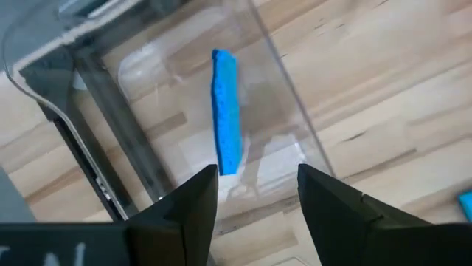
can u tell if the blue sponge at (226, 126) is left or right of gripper Left.
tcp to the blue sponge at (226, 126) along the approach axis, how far 0.087 meters.
